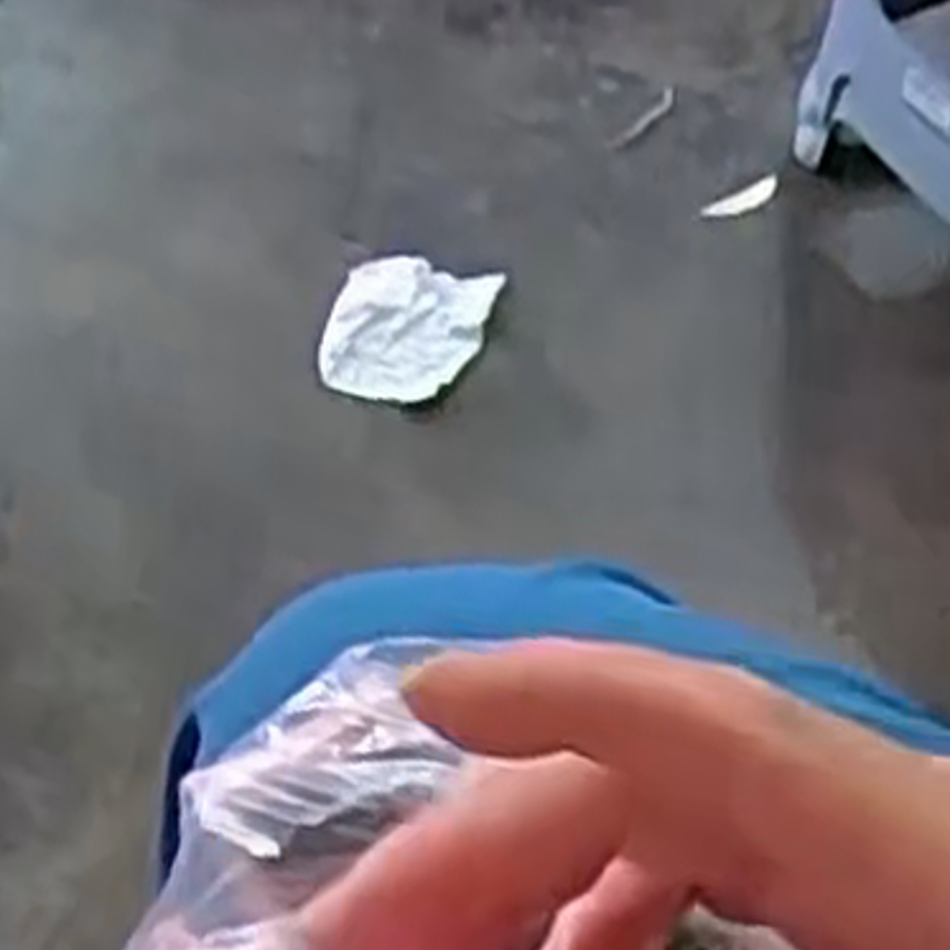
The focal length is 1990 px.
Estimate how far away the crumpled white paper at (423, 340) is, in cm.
127.9
